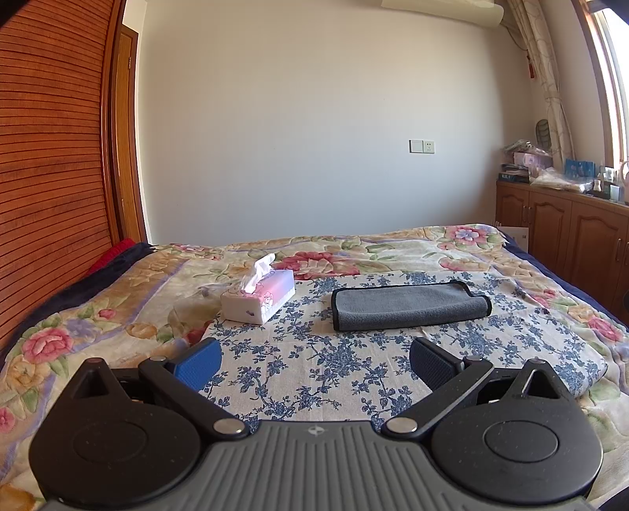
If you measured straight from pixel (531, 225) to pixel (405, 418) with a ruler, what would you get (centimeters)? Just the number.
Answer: 167
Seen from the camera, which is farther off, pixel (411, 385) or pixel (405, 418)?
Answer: pixel (411, 385)
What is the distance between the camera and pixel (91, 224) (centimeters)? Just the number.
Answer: 66
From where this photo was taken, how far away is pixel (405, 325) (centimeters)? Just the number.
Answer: 43
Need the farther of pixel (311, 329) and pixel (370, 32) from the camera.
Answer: pixel (370, 32)
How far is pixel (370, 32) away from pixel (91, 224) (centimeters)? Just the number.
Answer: 172
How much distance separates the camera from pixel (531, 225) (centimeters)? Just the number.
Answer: 126
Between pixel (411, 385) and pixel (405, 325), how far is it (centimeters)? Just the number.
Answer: 13
